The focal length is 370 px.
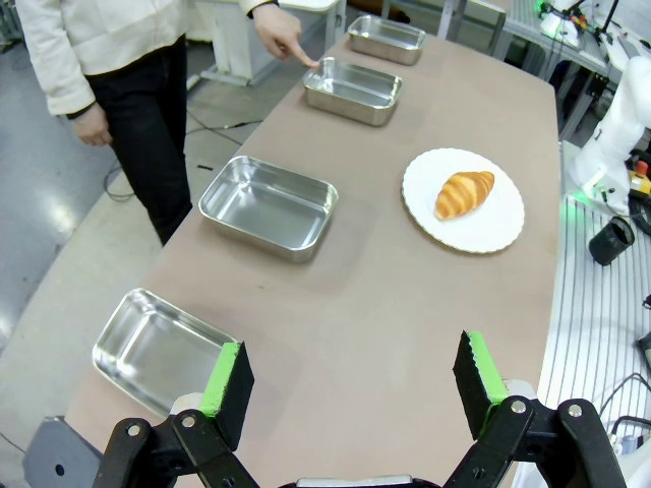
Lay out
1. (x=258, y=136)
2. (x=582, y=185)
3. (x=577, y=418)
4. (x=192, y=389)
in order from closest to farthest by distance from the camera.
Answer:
(x=577, y=418)
(x=192, y=389)
(x=258, y=136)
(x=582, y=185)

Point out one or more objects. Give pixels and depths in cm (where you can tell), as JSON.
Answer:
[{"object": "bread", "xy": [464, 193], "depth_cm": 56.1}, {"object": "container", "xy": [351, 89]}]

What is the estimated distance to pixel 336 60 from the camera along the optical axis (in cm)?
72.1

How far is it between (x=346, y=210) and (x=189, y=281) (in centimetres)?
26.4

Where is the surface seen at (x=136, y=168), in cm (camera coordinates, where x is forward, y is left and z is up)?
(91.3, 52.0, 22.4)

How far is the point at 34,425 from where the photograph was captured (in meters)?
1.11

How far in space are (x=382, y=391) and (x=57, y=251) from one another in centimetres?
177.2

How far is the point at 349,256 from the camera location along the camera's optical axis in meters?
0.54

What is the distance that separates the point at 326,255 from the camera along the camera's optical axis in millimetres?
542

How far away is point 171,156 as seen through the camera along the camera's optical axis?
0.96 m

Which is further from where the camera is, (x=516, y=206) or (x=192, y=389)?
(x=516, y=206)

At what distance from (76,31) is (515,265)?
3.080 feet

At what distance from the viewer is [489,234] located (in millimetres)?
566

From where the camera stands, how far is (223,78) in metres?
2.15

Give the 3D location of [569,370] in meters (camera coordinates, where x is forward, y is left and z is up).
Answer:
(0.600, -0.489, -0.243)

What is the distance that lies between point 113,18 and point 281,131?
449mm

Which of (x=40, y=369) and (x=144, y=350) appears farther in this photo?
(x=40, y=369)

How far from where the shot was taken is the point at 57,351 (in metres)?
1.28
